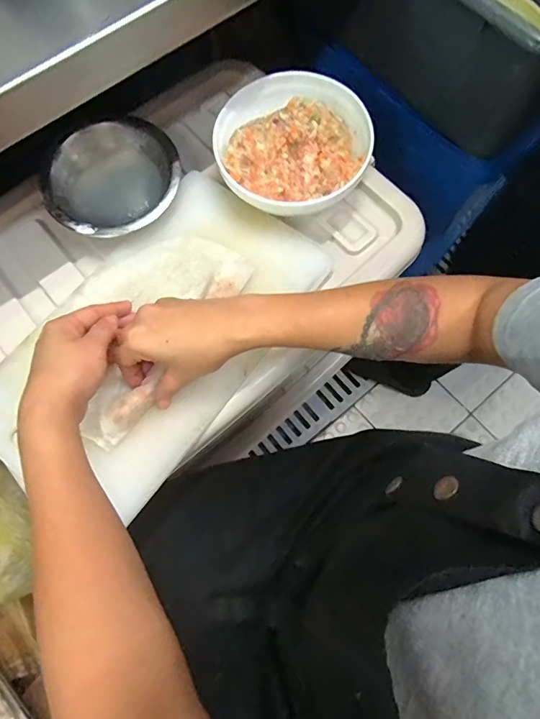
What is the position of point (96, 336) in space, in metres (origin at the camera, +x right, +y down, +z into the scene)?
(-0.148, -0.019, 0.366)

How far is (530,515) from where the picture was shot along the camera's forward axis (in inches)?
7.24

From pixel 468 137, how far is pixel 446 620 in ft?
2.050

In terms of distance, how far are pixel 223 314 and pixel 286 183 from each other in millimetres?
196

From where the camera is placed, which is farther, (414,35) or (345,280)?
(414,35)

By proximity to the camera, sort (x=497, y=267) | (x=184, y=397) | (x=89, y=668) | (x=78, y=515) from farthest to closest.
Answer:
(x=497, y=267), (x=184, y=397), (x=78, y=515), (x=89, y=668)

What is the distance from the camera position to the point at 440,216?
2.497 feet

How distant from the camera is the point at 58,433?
30.6 centimetres

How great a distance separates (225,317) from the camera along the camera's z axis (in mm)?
348

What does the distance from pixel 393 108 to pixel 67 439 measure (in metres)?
0.638

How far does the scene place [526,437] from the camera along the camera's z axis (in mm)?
212

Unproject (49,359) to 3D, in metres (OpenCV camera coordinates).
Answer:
(-0.174, 0.000, 0.338)

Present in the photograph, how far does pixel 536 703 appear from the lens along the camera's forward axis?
0.512ft

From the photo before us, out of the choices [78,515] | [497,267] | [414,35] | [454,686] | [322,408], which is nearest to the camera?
[454,686]

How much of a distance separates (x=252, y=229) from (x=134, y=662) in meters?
0.405

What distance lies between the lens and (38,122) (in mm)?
536

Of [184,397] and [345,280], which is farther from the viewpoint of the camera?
[345,280]

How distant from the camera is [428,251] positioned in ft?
2.744

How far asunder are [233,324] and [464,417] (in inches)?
36.88

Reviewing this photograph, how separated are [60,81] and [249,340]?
446 millimetres

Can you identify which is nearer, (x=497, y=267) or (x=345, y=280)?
(x=345, y=280)

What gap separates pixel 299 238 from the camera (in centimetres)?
48.0

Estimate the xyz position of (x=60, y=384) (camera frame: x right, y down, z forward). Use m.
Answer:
(-0.160, 0.019, 0.328)
